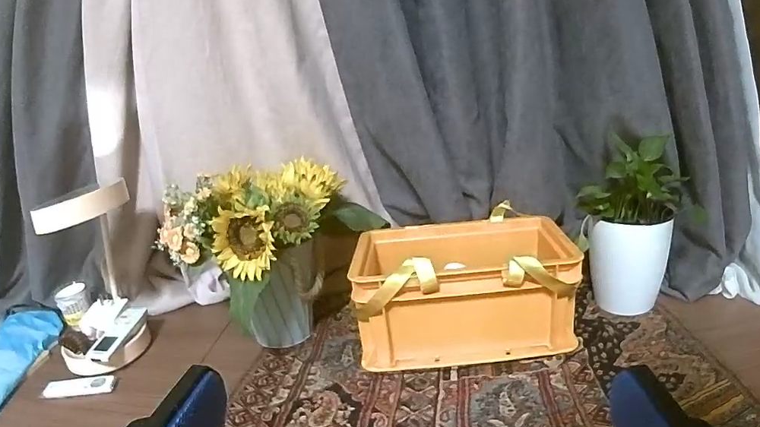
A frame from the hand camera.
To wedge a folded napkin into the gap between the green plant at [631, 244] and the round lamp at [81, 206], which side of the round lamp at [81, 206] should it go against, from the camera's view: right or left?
Right.
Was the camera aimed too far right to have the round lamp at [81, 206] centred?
Yes.
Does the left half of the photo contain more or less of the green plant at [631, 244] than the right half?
Less.
